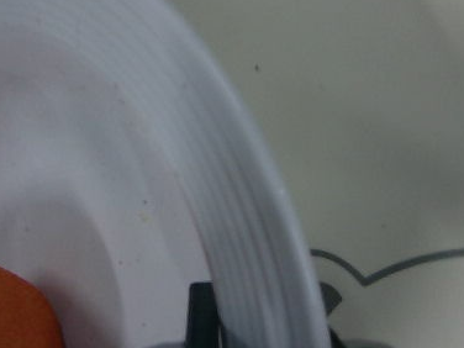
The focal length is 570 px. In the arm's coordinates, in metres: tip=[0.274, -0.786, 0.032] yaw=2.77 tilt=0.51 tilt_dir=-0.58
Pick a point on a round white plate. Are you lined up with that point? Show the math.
Round white plate: pixel (53, 132)
Spot straight below the gripper: (279, 293)
Gap right in the image ~ -0.078 m
Gap up in the image ~ 0.051 m
Image right, in the arm's axes = (cos(yaw), sin(yaw)) = (cos(2.77), sin(2.77)) = (-0.932, 0.363)
Image up, in the arm's axes = (-sin(yaw), cos(yaw)) = (-0.363, -0.932)
Move = gap right * image right + gap up * image up = -0.078 * (-0.932, 0.363) + 0.051 * (-0.363, -0.932) = (0.054, -0.076) m
Target = tip + move = (0.274, -0.786) + (0.054, -0.076) = (0.328, -0.862) m
Length of the move = sqrt(0.054**2 + (-0.076)**2) = 0.093 m
Lined up (within 0.02 m)? 0.093 >= 0.02, so no
